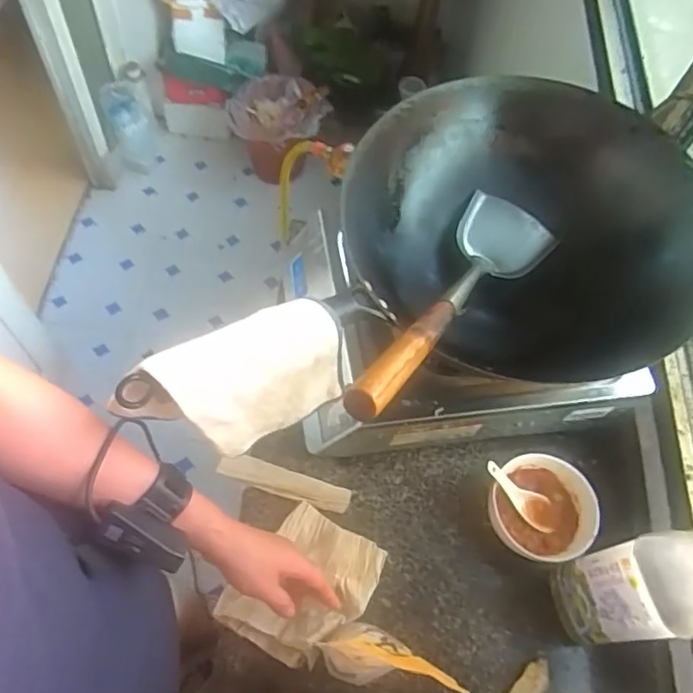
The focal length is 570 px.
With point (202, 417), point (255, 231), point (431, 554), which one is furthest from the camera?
point (255, 231)

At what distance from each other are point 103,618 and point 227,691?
0.247m

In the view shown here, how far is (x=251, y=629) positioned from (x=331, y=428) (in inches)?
8.78

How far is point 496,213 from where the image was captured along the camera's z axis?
0.664 metres

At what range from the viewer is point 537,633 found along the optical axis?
60.1 centimetres

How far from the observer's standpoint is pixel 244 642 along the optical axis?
0.563m

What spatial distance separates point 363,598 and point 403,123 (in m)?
0.500

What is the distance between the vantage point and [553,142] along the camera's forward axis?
0.644 metres

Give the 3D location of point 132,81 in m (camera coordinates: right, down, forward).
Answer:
(-0.643, -0.787, 1.722)

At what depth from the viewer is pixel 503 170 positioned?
670mm

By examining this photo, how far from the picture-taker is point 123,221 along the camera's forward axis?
5.605ft

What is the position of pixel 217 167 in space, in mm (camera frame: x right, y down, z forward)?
(-411, -558, 1817)

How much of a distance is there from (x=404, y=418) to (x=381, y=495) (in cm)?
12.7

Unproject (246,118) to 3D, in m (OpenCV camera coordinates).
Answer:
(-0.296, -0.655, 1.691)

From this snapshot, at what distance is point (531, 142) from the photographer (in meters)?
0.654

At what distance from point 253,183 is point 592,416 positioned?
4.670 ft

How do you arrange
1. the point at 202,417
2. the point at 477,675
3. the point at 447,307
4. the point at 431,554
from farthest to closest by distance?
the point at 431,554 → the point at 477,675 → the point at 447,307 → the point at 202,417

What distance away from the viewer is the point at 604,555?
529 millimetres

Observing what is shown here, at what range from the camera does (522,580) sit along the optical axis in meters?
0.625

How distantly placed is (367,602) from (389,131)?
49.2 centimetres

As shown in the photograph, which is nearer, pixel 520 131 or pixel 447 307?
pixel 447 307

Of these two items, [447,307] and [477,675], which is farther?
[477,675]

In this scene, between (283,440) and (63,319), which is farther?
(63,319)
